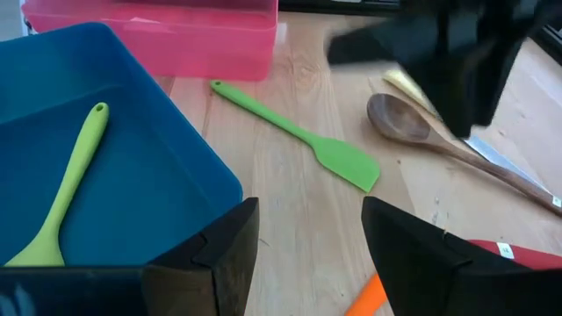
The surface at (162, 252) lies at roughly 20.7 cm from the camera.
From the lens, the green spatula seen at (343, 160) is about 26.9 cm away.
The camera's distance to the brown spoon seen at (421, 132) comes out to 30.0 cm.
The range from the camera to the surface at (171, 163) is 25.5 cm.
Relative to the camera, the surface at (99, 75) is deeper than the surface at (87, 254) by 9.3 cm.
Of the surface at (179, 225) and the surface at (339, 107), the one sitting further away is the surface at (339, 107).
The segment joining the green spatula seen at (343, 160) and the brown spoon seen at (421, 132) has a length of 10.0 cm.
